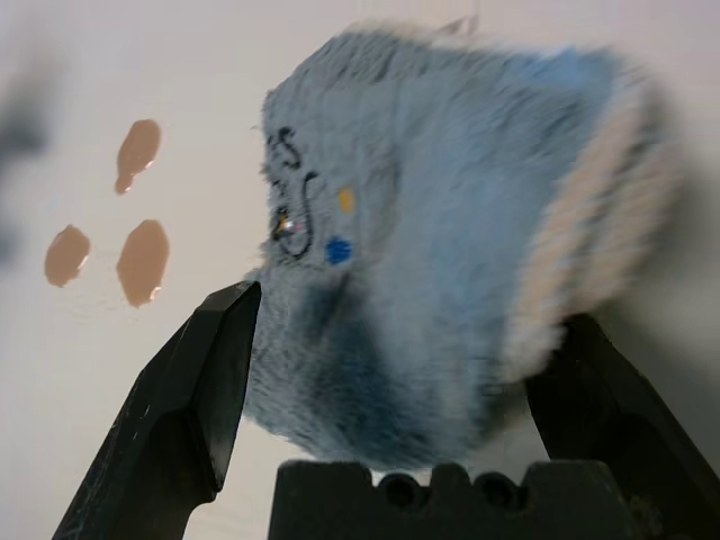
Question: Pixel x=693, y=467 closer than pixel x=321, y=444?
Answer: yes

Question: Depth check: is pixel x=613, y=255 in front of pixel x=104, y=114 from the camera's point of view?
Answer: yes

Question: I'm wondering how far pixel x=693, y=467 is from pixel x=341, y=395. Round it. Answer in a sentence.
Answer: The direct distance between pixel x=341, y=395 and pixel x=693, y=467 works out to 8 centimeters.

